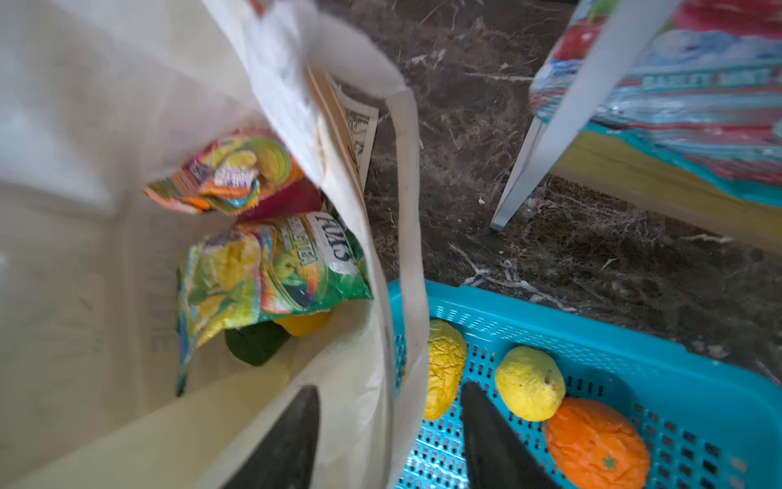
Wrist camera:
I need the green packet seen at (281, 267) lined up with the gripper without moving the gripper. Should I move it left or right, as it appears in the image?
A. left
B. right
B. right
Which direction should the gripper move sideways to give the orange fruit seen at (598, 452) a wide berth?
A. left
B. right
A. left
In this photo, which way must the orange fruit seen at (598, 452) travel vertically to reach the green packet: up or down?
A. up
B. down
A. up
